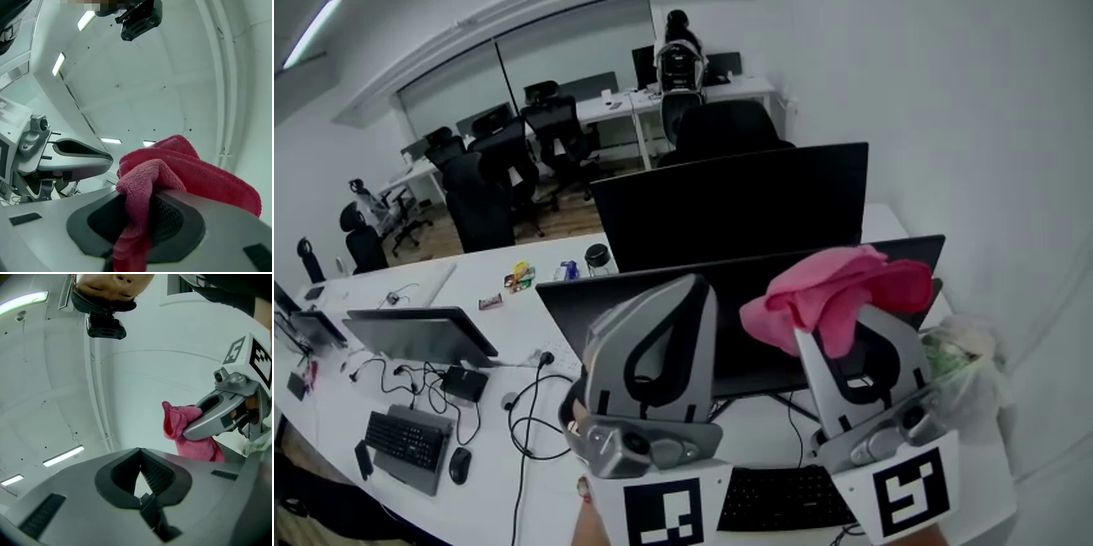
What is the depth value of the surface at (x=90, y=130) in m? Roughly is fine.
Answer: around 4.9 m
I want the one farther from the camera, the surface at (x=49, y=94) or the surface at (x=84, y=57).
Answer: the surface at (x=49, y=94)
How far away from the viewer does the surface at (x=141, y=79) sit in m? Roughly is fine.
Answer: around 2.2 m
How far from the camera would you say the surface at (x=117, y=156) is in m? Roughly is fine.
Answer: around 5.3 m
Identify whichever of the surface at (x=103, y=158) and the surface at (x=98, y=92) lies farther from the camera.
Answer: the surface at (x=98, y=92)
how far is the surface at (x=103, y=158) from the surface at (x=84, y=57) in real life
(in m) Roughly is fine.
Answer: around 3.6 m
